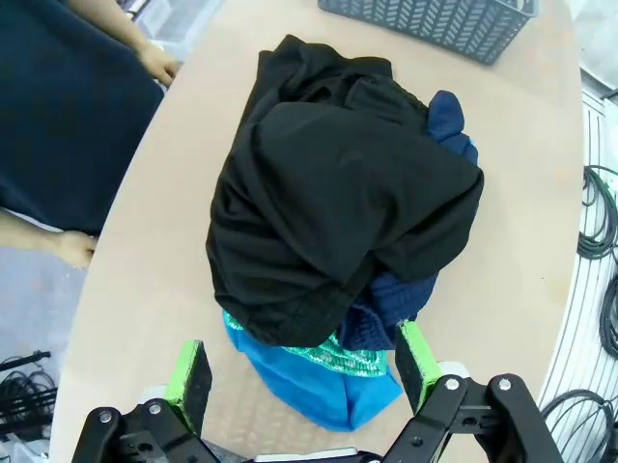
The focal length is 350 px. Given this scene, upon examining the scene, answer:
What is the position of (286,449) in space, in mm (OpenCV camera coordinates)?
(-25, 244, 345)

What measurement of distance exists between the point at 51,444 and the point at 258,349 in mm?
395

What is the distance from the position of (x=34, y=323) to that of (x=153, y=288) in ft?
4.705

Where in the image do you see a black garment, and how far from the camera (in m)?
[338, 193], 0.223 m

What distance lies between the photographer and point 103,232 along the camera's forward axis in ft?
1.291

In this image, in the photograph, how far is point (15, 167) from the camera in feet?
1.048

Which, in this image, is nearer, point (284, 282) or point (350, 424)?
point (284, 282)

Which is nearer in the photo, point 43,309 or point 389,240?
point 389,240

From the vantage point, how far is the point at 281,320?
24.1 cm

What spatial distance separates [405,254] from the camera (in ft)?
0.756

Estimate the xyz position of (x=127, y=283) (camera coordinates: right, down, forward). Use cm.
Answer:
(-21.8, 5.7, 38.2)

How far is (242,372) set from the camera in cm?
36.2

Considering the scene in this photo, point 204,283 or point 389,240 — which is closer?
point 389,240

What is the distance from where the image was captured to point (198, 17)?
1.394 meters

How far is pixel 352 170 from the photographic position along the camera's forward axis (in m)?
0.227

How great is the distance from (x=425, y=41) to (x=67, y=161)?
53.2 cm

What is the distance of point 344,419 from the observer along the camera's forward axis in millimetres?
328

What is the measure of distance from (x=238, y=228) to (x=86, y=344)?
30.3cm
